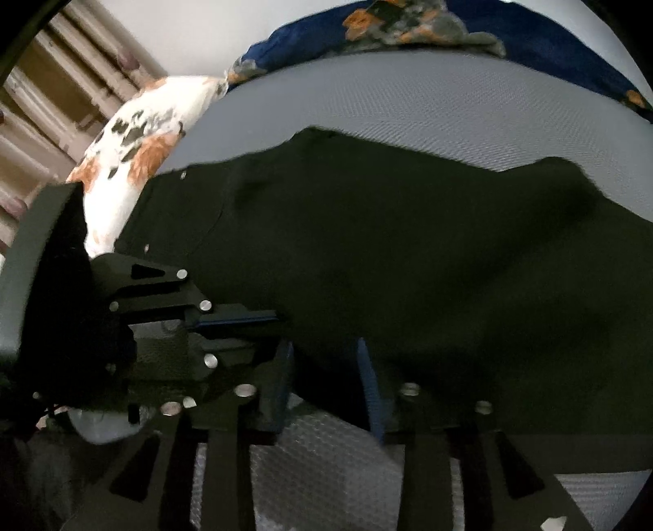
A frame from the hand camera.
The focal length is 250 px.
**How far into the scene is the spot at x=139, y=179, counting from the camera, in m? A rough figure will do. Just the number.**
0.46

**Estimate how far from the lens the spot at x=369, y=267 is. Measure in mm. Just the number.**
171

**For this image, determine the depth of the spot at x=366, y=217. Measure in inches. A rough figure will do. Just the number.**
7

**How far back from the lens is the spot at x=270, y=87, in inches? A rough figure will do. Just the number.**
16

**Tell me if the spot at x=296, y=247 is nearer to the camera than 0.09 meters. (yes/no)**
No

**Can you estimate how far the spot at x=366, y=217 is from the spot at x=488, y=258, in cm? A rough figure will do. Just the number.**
9

